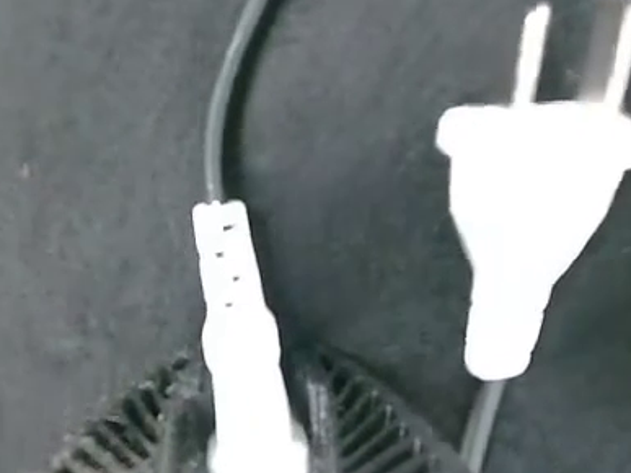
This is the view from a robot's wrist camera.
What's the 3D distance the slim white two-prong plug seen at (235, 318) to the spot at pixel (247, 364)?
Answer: 7 millimeters
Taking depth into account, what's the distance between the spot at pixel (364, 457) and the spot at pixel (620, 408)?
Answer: 45 millimeters
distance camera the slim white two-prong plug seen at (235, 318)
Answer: 107 millimeters
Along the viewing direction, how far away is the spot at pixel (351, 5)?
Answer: 94 millimeters
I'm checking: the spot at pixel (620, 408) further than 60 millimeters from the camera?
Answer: yes
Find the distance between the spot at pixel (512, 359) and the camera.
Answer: 113 millimeters
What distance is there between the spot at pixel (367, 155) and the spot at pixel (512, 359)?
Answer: 39 millimeters
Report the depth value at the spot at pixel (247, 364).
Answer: 107 millimeters
